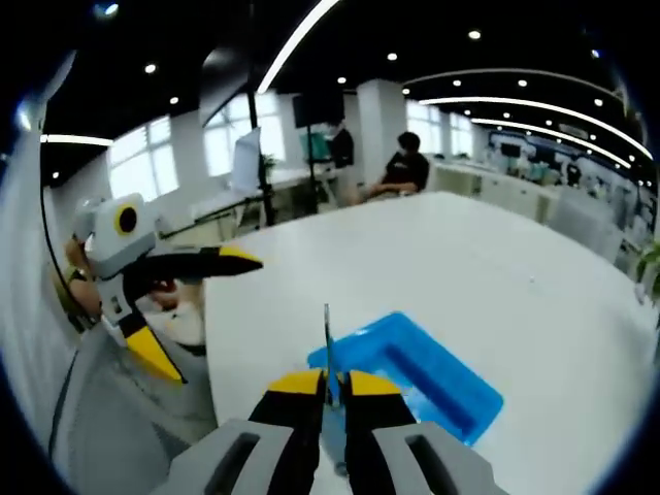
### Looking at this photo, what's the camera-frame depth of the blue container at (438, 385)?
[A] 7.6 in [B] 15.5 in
A

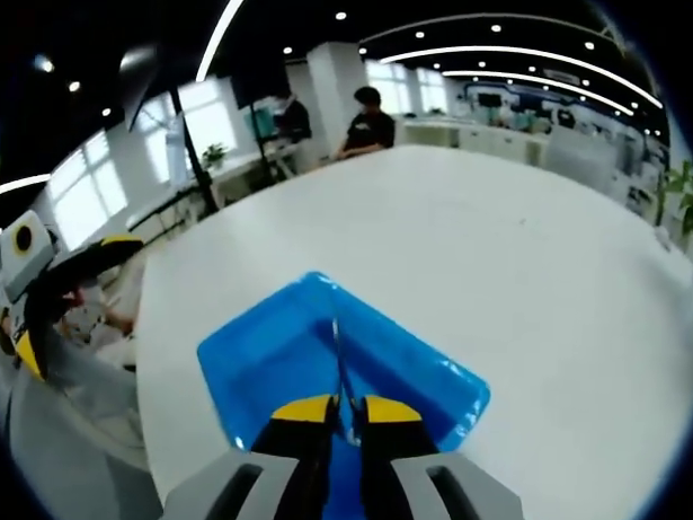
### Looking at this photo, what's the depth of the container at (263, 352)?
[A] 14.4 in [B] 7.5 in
B

